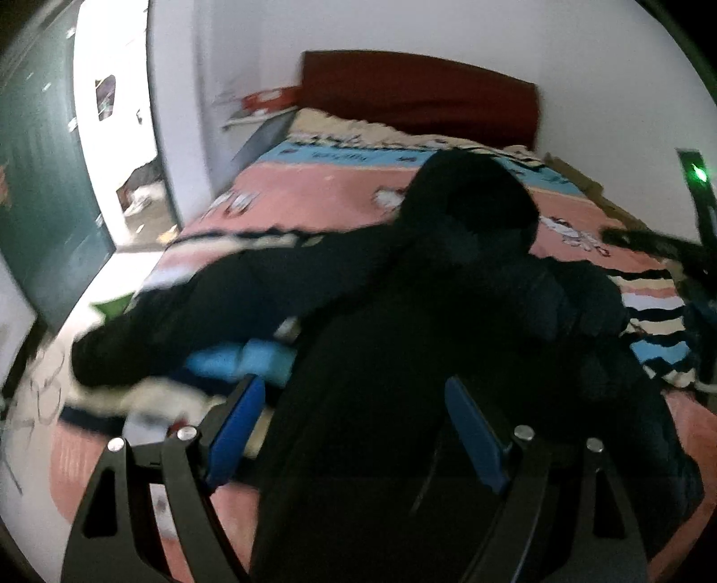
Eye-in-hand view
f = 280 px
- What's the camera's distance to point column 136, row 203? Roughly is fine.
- 189 cm
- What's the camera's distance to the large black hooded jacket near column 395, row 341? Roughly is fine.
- 28 cm
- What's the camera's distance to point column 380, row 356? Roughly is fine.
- 27 cm
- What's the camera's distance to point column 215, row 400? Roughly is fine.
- 26 cm
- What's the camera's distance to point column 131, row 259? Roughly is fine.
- 134 cm
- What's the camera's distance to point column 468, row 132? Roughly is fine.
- 131 cm
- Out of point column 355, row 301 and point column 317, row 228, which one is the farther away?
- point column 317, row 228
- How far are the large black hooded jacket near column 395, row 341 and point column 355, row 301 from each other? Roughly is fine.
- 8 cm
